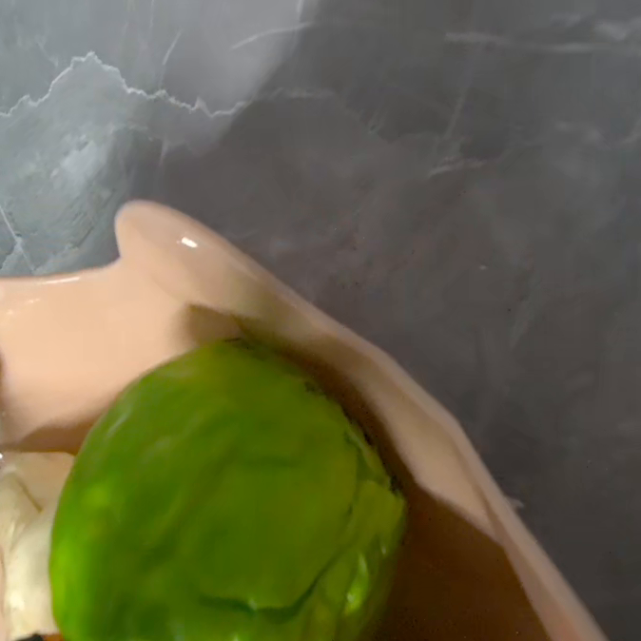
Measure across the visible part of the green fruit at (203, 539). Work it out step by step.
Physical span ≈ 6.0 cm
Edge pixels: (75, 462), (369, 638)
Span in pixels = √((369 − 75)² + (638 − 462)²) = 343 px
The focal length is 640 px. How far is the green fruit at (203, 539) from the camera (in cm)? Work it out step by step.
Distance = focal length × physical span / span in pixels = 640 × 6.0 / 343 = 11.2 cm
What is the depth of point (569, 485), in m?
0.143
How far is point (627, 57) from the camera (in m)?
0.123
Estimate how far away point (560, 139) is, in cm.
13.3
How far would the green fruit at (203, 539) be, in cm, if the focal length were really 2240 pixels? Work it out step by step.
Distance = focal length × physical span / span in pixels = 2240 × 6.0 / 343 = 39.2 cm
